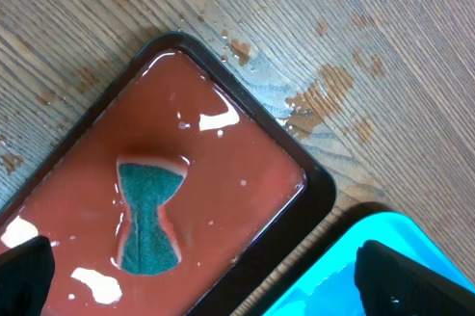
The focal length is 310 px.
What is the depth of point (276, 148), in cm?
26.9
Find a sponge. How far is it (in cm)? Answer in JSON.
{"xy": [151, 176], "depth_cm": 22.6}
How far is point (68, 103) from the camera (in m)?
0.236
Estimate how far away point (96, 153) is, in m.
0.242
